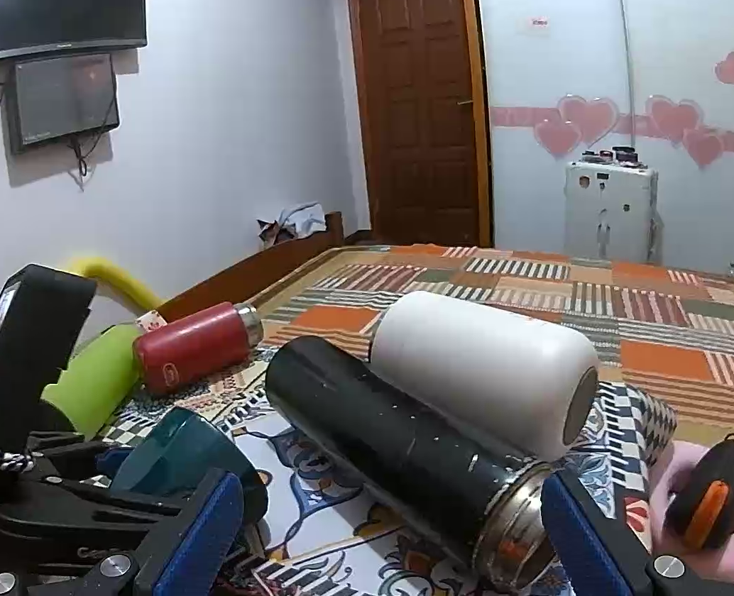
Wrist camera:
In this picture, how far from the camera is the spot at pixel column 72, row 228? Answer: 118.9 cm.
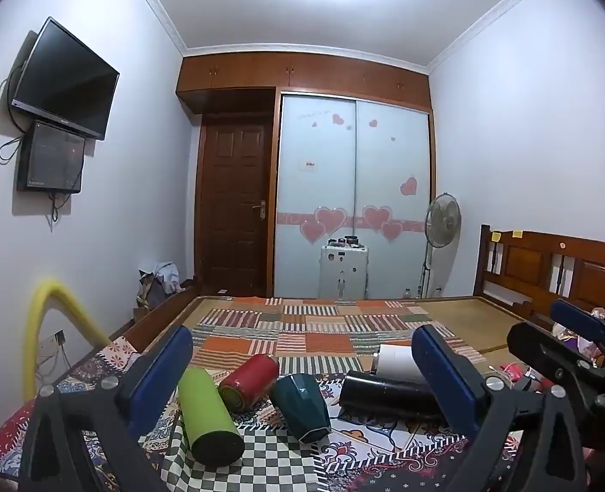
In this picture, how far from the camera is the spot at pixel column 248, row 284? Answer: 289.0 cm.
